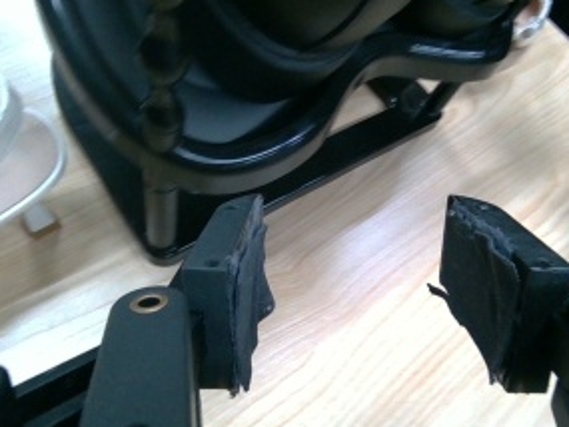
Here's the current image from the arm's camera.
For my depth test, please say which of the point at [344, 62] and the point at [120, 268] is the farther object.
The point at [120, 268].
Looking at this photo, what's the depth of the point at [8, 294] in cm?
About 23.2 centimetres.
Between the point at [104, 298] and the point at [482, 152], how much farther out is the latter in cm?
About 13.0 centimetres.
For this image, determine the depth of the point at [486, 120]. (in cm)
About 39.5 centimetres.
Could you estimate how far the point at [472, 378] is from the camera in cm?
About 26.9 centimetres.
